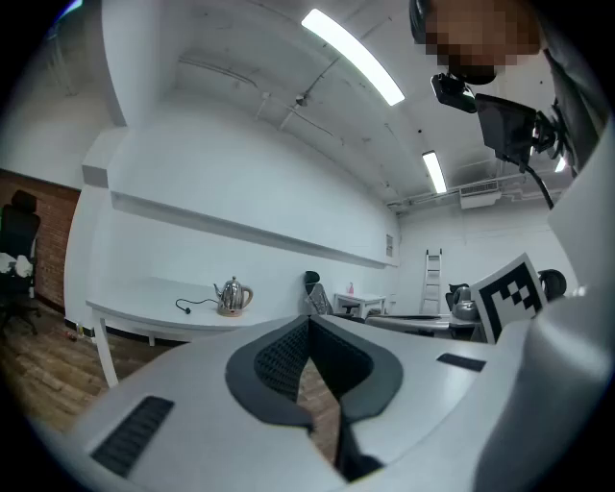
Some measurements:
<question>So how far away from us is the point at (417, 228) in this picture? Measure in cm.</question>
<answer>345 cm</answer>
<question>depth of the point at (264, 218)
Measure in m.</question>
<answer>1.62 m</answer>
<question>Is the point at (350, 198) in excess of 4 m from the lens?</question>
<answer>nope</answer>
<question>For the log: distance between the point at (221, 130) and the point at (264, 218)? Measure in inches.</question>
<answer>50 in</answer>
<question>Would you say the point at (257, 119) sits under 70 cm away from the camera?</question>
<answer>nope</answer>
